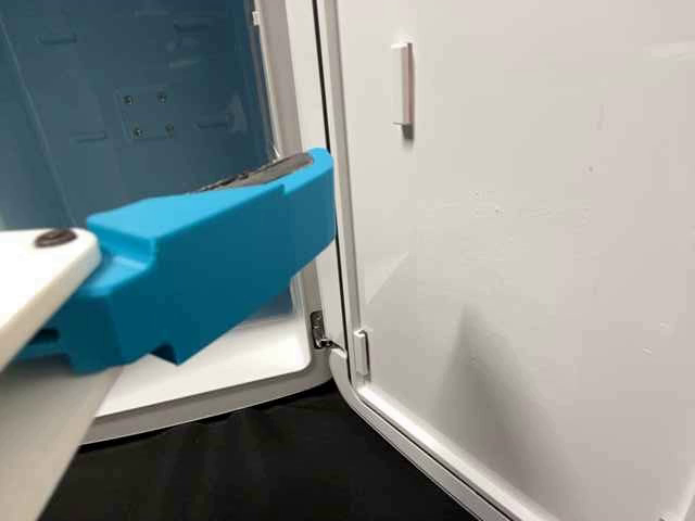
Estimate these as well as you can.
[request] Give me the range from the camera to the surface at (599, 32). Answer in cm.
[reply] 14.7 centimetres
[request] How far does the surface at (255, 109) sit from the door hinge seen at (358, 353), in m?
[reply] 0.287 metres
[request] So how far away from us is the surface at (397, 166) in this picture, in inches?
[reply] 9.4 inches
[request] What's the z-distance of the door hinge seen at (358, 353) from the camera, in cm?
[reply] 32.3 centimetres
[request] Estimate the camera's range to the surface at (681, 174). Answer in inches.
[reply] 5.6 inches
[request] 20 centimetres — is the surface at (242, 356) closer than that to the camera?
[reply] no
